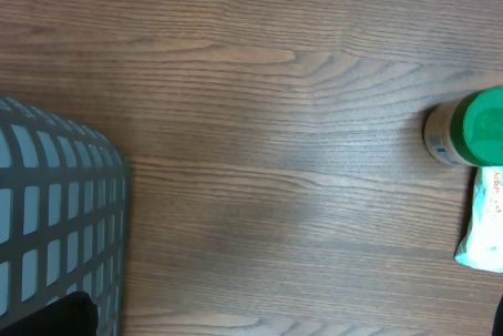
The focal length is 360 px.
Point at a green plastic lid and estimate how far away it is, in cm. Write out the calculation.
Pixel: (496, 121)
Edges: (495, 88), (495, 165)
Apparent size = 165 - 88 = 77 px
Real size ≈ 6.3 cm
Depth = focal length * real size / apparent size = 360 * 6.3 / 77 = 29.5 cm
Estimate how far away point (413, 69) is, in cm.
37.2
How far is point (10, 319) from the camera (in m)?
0.179
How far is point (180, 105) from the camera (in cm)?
37.5
